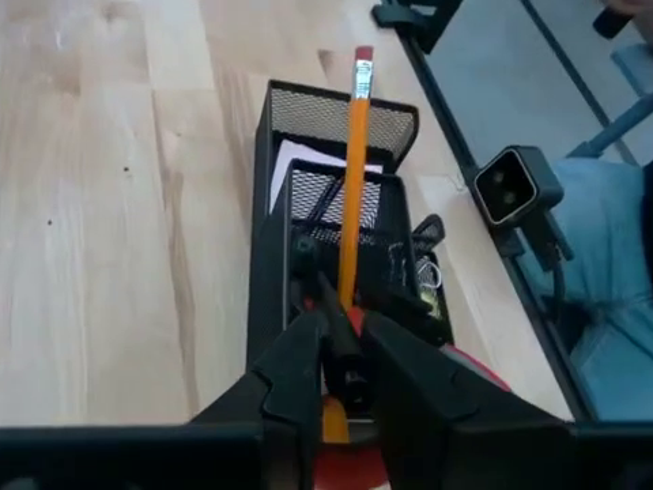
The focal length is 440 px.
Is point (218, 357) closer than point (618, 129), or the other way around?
point (218, 357)

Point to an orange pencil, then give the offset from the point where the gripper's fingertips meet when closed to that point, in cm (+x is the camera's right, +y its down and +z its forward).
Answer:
[353,204], offset (0.7, -3.5, 5.5)

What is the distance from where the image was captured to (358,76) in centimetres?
17.1

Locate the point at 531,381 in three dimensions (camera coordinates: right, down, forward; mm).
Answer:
(130, 87, 288)

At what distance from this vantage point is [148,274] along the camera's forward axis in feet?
0.799

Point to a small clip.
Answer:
(422, 268)

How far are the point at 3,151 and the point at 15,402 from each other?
0.492 feet

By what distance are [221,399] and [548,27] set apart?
2791mm

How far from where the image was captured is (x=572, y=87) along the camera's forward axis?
6.975ft

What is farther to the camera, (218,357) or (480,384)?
(218,357)

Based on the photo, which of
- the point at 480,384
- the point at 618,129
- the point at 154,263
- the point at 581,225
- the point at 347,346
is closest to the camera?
the point at 480,384

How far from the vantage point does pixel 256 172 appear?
0.294 meters

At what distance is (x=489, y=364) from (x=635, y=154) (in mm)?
2160

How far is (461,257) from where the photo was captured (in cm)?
31.9

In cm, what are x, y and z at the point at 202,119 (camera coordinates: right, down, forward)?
(-8.9, -9.0, 30.8)

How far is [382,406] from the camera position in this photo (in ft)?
0.279

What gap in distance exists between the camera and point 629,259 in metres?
0.638

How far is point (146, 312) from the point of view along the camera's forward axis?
23.3 cm

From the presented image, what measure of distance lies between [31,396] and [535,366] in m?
0.292
